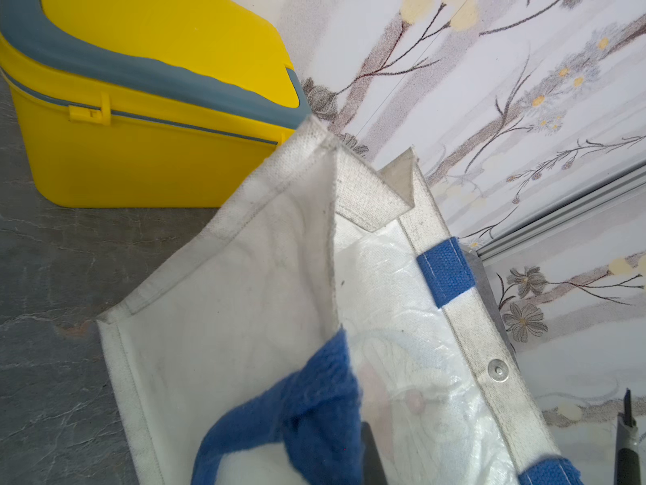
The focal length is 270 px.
What distance is there between the spot at [367, 434] and the spot at [84, 349]?
(a) 5.8 cm
(b) 2.8 cm
(c) 24.2 cm
(d) 11.8 cm
Answer:
c
Roughly how far is the spot at [554, 188] from the spot at [189, 266] in the actual scene?
(a) 115.2 cm
(b) 39.5 cm
(c) 80.6 cm
(d) 56.4 cm
Answer:
c
Distance of the spot at [554, 188] from the lens?
(a) 32.5 cm
(b) 61.6 cm
Answer:
b
